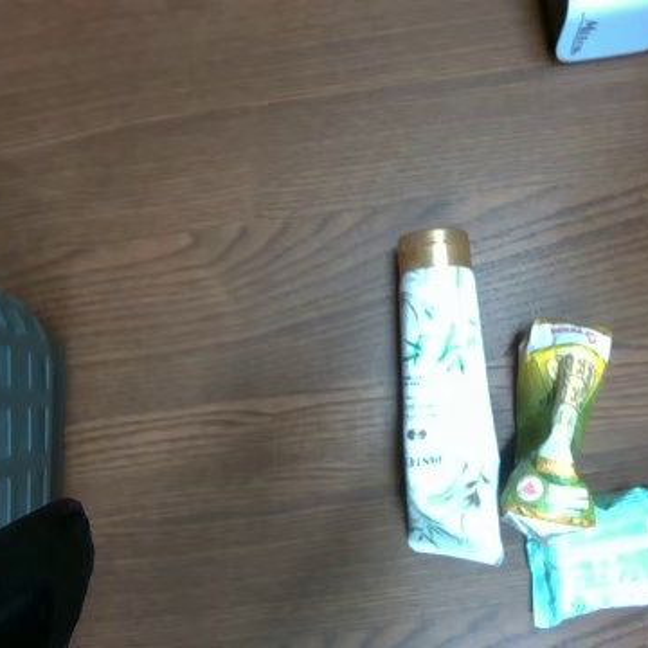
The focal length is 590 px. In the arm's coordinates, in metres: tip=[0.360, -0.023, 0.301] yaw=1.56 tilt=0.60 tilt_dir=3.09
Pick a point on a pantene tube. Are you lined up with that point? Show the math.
Pantene tube: at (449, 431)
Spot straight below the gripper: (369, 439)
Error right in the picture ~ 0.048 m
Error up in the picture ~ 0.008 m
Picture right, in the arm's axes = (cos(yaw), sin(yaw)) = (cos(1.56), sin(1.56)) = (0.011, 1.000)
Picture up, in the arm's axes = (-sin(yaw), cos(yaw)) = (-1.000, 0.011)
Move = error right * picture right + error up * picture up = 0.048 * (0.011, 1.000) + 0.008 * (-1.000, 0.011) = (-0.007, 0.048) m
Target = tip + move = (0.360, -0.023) + (-0.007, 0.048) = (0.353, 0.025) m
Length of the move = sqrt((-0.007)**2 + 0.048**2) = 0.049 m
Lined up (within 0.02 m)? 0.049 >= 0.02, so no
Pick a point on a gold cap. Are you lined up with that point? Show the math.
Gold cap: at (438, 245)
Spot straight below the gripper: (369, 439)
Error right in the picture ~ 0.043 m
Error up in the picture ~ 0.124 m
Picture right, in the arm's axes = (cos(yaw), sin(yaw)) = (cos(1.56), sin(1.56)) = (0.011, 1.000)
Picture up, in the arm's axes = (-sin(yaw), cos(yaw)) = (-1.000, 0.011)
Move = error right * picture right + error up * picture up = 0.043 * (0.011, 1.000) + 0.124 * (-1.000, 0.011) = (-0.124, 0.044) m
Target = tip + move = (0.360, -0.023) + (-0.124, 0.044) = (0.236, 0.021) m
Length of the move = sqrt((-0.124)**2 + 0.044**2) = 0.132 m
Lined up (within 0.02 m)? 0.132 >= 0.02, so no
